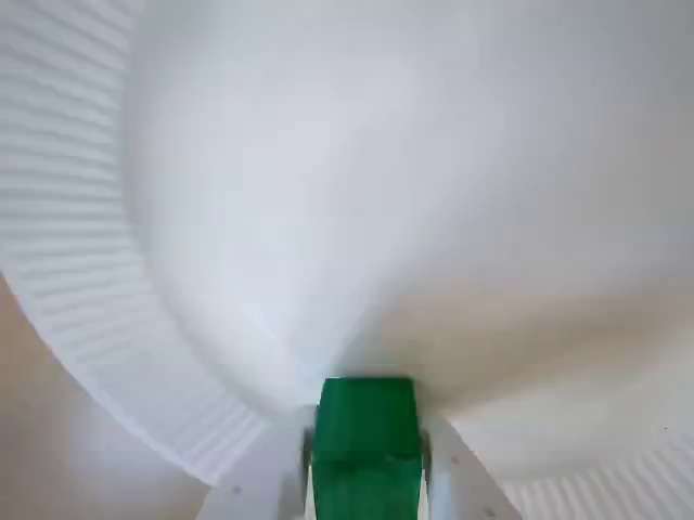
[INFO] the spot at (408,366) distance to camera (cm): 11.0
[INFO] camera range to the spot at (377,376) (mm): 113
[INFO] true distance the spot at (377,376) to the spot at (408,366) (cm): 1.0
